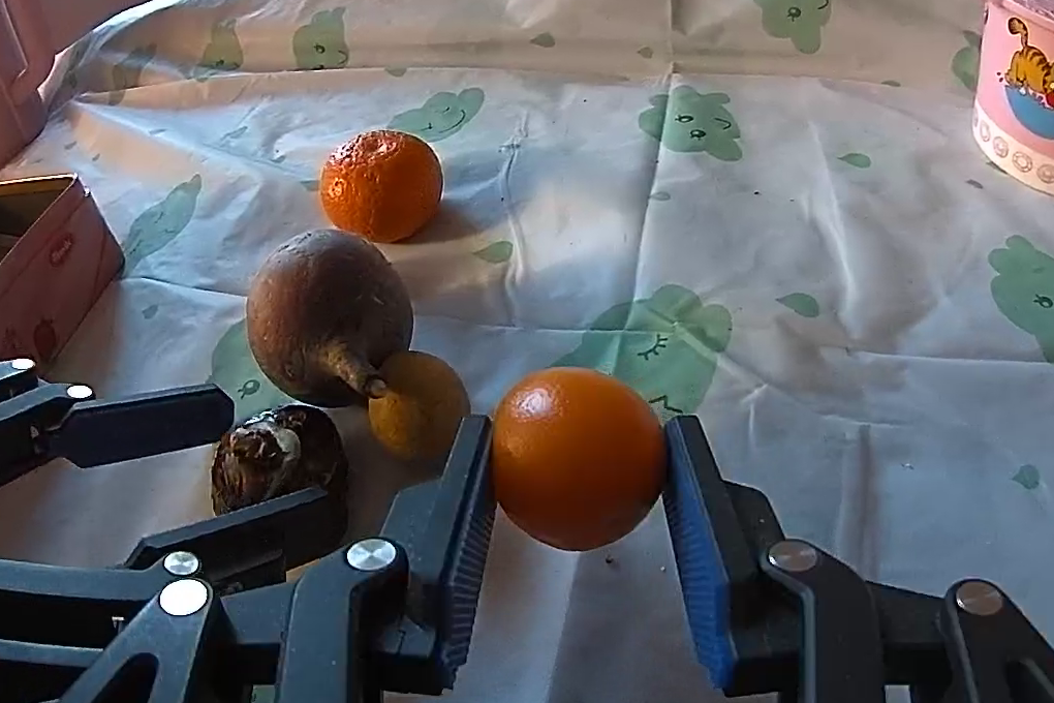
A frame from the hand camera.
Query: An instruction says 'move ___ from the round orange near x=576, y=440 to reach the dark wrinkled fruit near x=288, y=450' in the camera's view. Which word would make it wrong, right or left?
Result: right
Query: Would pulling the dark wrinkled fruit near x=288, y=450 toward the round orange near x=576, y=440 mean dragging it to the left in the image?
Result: no
